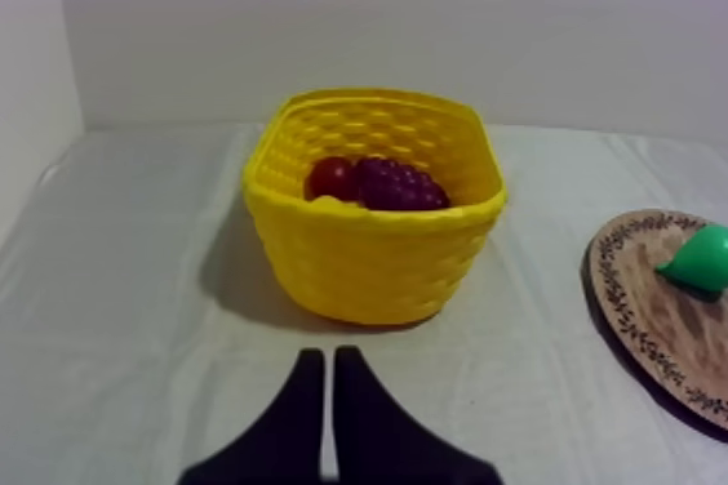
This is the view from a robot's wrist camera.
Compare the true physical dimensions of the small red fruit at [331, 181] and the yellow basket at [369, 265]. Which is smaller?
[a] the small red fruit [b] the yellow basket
a
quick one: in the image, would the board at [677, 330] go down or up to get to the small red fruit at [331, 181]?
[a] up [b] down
a
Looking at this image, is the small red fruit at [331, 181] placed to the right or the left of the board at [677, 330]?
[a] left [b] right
a
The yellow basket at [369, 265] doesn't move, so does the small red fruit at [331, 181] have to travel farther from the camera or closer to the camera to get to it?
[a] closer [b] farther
a
